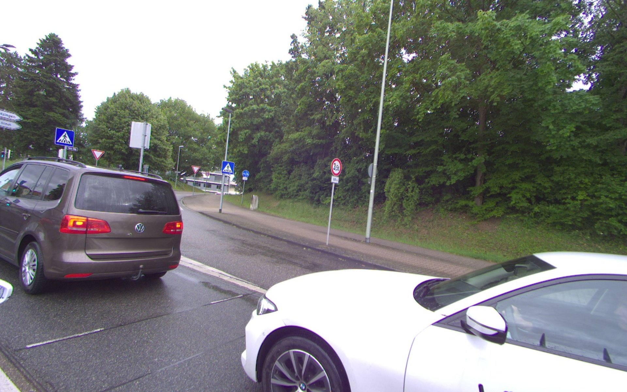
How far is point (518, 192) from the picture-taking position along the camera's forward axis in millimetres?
14602

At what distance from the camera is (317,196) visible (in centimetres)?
2254

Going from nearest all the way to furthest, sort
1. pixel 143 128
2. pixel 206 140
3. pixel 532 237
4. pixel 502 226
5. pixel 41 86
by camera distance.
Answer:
pixel 532 237, pixel 502 226, pixel 143 128, pixel 41 86, pixel 206 140

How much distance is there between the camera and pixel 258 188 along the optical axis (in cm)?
3865

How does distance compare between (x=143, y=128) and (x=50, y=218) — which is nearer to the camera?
(x=50, y=218)

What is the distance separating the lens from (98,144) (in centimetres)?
4960

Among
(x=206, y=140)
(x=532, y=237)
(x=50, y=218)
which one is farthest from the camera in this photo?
(x=206, y=140)

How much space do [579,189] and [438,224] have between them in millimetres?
5765

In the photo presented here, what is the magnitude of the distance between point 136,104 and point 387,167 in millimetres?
48506

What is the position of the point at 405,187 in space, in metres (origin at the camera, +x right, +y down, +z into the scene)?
(4.89, -0.91, 17.42)

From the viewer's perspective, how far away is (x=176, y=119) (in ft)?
248

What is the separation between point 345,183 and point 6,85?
6893 cm

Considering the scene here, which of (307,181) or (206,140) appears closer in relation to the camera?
(307,181)

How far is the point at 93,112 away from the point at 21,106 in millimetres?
9181

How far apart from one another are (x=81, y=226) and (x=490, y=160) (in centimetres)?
1605

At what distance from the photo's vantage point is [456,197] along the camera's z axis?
17.8 m

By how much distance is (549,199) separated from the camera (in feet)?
46.7

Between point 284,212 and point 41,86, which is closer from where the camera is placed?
point 284,212

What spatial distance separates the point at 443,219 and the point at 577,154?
6012 millimetres

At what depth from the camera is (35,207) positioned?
13.1 feet

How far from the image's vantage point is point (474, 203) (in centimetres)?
1584

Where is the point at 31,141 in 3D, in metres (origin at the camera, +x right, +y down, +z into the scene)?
(-42.71, -9.22, 48.51)

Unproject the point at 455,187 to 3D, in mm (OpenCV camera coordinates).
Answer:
(7507, -858, 17240)
